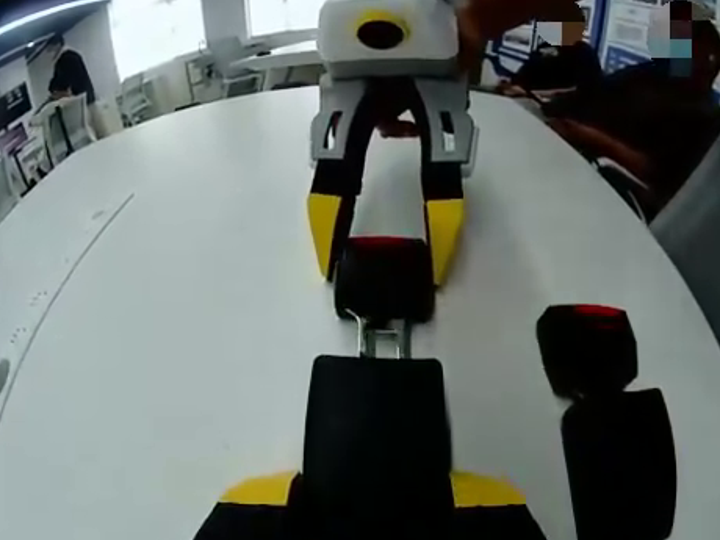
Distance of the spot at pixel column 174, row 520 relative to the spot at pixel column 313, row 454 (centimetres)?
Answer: ~8.1 cm
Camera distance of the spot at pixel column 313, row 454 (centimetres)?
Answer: Somewhere near 9.2 cm.
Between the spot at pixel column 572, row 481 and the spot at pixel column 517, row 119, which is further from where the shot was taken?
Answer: That's the spot at pixel column 517, row 119.
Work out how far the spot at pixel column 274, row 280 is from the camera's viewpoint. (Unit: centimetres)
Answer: Depth: 19.8 cm.
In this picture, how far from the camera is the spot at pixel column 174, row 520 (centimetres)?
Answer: I'd estimate 9.5 cm.
